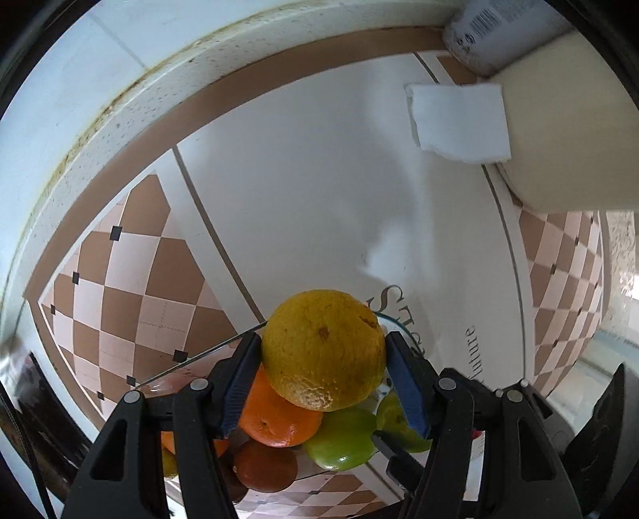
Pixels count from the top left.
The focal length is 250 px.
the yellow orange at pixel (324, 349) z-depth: 91 millimeters
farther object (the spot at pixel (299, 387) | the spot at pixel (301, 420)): the spot at pixel (301, 420)
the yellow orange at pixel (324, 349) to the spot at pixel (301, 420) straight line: 77 millimeters
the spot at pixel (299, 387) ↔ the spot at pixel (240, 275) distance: 102 millimeters
